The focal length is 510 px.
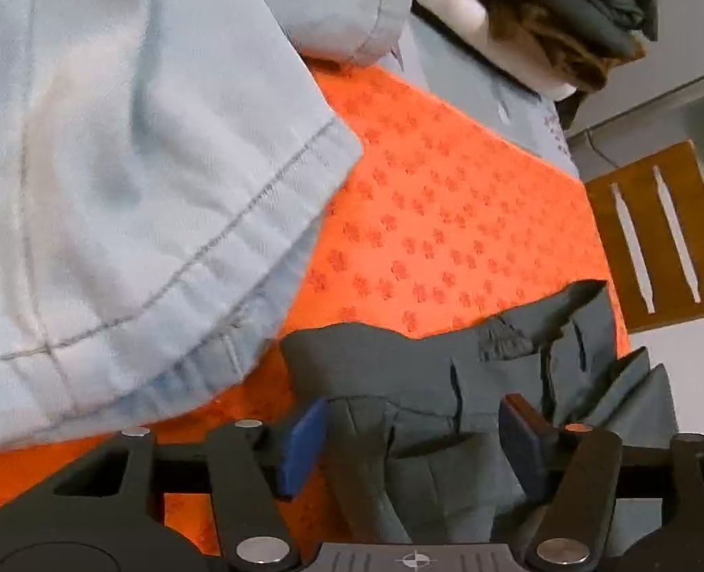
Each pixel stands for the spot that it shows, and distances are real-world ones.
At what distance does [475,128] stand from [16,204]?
1.198ft

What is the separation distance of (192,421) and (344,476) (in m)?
0.059

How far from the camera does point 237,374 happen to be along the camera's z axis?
0.616 feet

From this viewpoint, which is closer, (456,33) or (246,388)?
(246,388)

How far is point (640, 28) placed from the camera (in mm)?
454

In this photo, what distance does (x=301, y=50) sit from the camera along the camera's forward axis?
0.259m

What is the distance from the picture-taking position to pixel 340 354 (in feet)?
0.625

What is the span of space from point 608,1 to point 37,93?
0.485 meters

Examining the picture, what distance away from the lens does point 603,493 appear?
0.069m

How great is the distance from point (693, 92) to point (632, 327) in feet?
2.082

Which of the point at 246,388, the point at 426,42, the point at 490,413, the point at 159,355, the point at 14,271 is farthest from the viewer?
the point at 426,42

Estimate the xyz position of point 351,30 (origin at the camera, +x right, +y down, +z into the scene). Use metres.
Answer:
(-0.003, -0.142, 0.261)

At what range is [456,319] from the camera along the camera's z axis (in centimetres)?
31.0

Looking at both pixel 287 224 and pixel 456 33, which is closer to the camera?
pixel 287 224

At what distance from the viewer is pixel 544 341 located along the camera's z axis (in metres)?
0.338

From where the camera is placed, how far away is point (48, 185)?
0.432ft

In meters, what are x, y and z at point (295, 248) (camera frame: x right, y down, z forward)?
(-0.025, -0.017, 0.227)

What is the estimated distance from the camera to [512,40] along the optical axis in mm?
435

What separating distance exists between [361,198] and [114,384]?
0.579ft

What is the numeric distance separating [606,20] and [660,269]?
31.10 inches

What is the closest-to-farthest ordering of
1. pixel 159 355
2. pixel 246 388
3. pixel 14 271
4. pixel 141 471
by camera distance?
pixel 141 471
pixel 14 271
pixel 159 355
pixel 246 388

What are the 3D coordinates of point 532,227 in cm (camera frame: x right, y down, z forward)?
(15.9, -5.2, 43.0)

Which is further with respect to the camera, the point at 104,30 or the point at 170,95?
the point at 170,95
